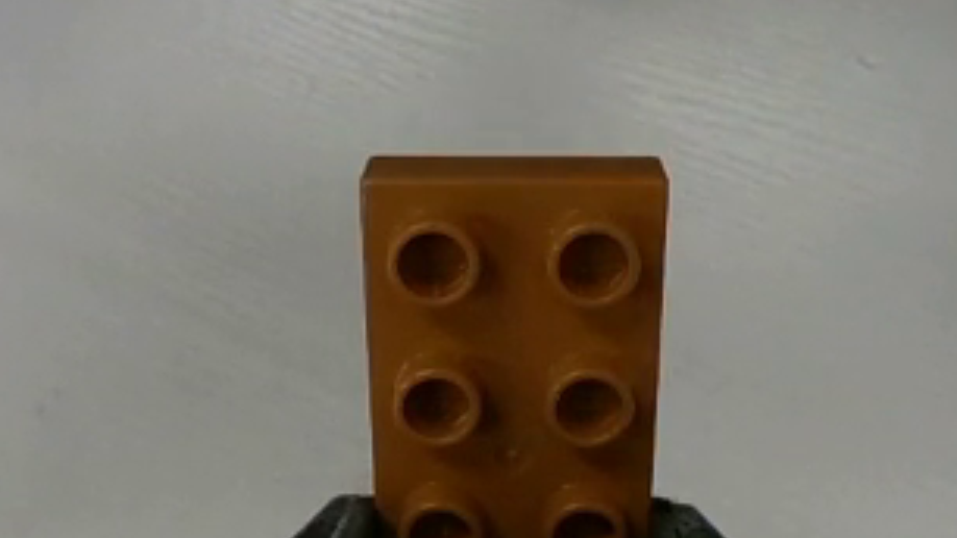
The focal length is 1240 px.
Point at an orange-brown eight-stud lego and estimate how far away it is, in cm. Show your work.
Location: (511, 267)
Endpoints: (373, 420), (652, 420)
Size in pixels = 652 - 373 = 279 px
True size ≈ 3.0 cm
Depth = focal length · true size / size in pixels = 1240 · 3.0 / 279 = 13.3 cm
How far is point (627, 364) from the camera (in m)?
0.132
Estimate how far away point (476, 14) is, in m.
0.325
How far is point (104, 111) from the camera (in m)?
0.353
